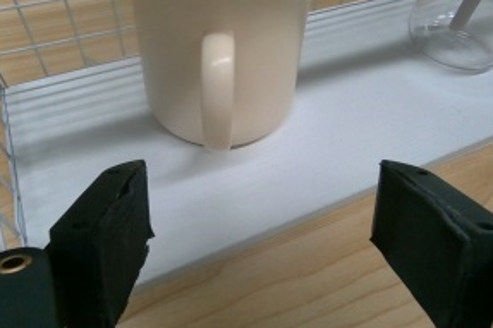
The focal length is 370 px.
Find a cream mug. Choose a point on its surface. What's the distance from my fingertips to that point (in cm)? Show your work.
Where the fingertips would meet: at (256, 189), depth ≈ 11.4 cm
Cream mug: at (222, 43), depth ≈ 12.9 cm
Ahead = object depth − fingertip depth = 12.9 − 11.4 = 1.5 cm
Right of the fingertips ≈ -1.1 cm
Down from the fingertips ≈ -4.9 cm
Straight-line distance = √(ahead² + right² + down²) = √(1.5² + (-1.1)² + (-4.9)²) = 5.2 cm
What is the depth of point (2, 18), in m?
0.298
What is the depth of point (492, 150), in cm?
23.1
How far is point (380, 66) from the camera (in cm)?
25.1
